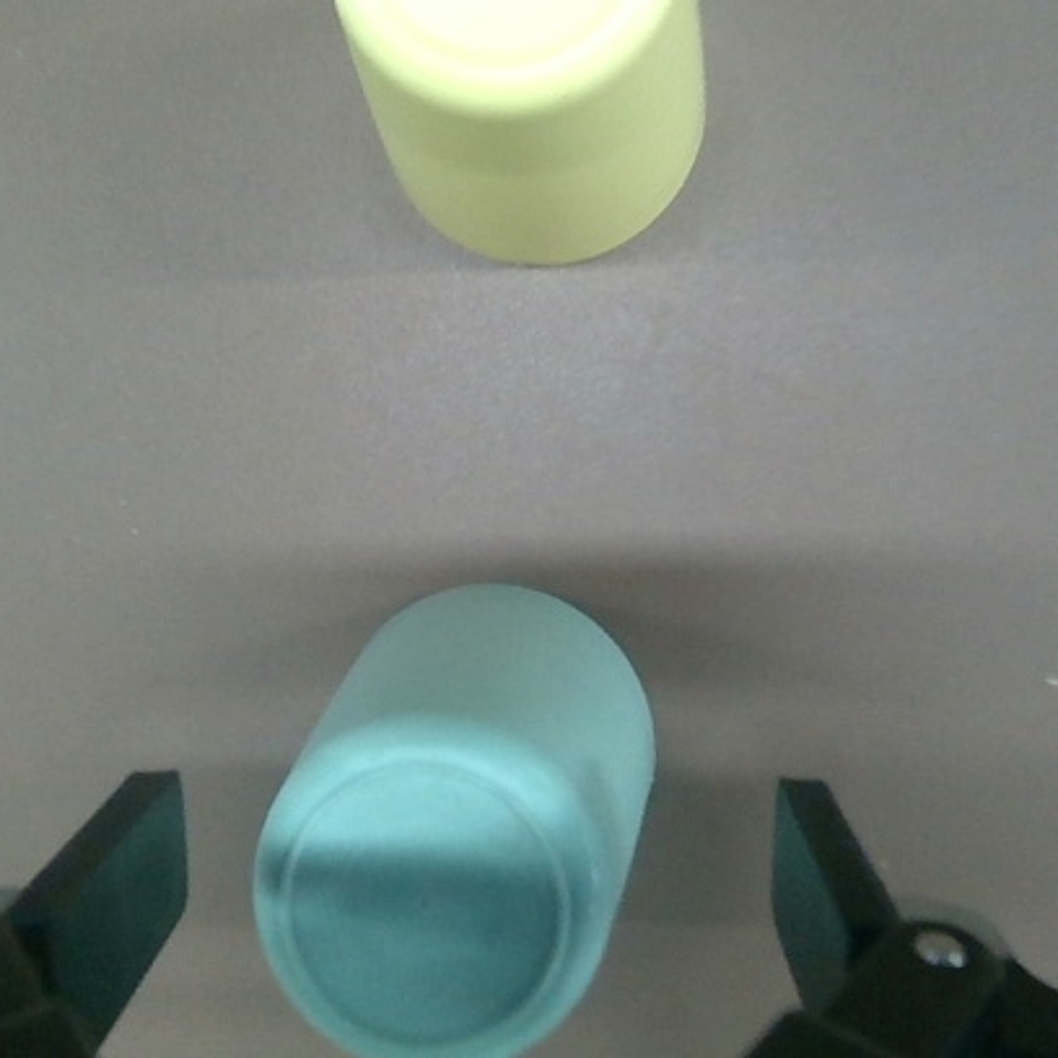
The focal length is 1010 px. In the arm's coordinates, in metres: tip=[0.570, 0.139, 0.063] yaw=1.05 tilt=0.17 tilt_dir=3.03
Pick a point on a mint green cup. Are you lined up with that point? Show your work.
Mint green cup: at (455, 823)
Spot straight below the gripper: (490, 804)
Error right in the picture ≈ -0.004 m
Error up in the picture ≈ 0.001 m
Picture right, in the arm's axes = (cos(yaw), sin(yaw)) = (cos(1.05), sin(1.05)) = (0.498, 0.867)
Picture up, in the arm's axes = (-sin(yaw), cos(yaw)) = (-0.867, 0.498)
Move = error right × picture right + error up × picture up = -0.004 × (0.498, 0.867) + 0.001 × (-0.867, 0.498) = (-0.003, -0.003) m
Goal = tip + move = (0.570, 0.139) + (-0.003, -0.003) = (0.567, 0.136) m
Distance to move = √((-0.003)² + (-0.003)²) = 0.004 m
Lined up (within 0.02 m)? 0.004 < 0.02, so yes
